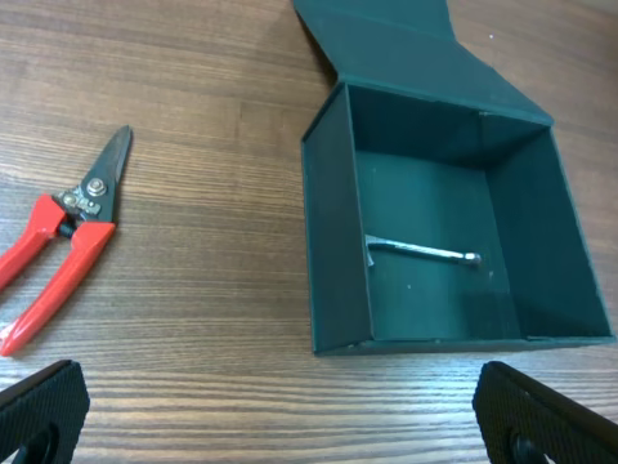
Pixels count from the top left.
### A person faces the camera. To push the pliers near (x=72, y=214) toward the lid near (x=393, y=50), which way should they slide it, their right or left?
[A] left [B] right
[A] left

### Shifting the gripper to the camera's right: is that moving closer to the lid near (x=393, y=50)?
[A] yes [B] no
[A] yes

